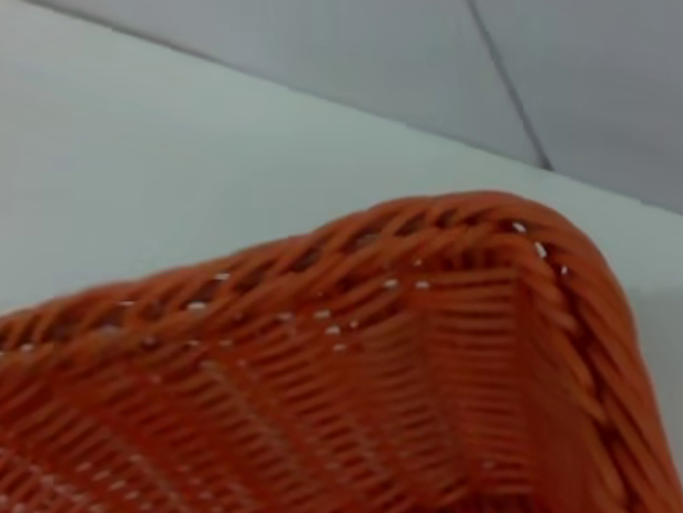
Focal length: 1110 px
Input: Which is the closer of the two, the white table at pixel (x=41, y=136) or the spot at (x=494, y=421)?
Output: the spot at (x=494, y=421)
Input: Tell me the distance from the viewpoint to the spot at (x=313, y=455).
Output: roughly 0.361 m
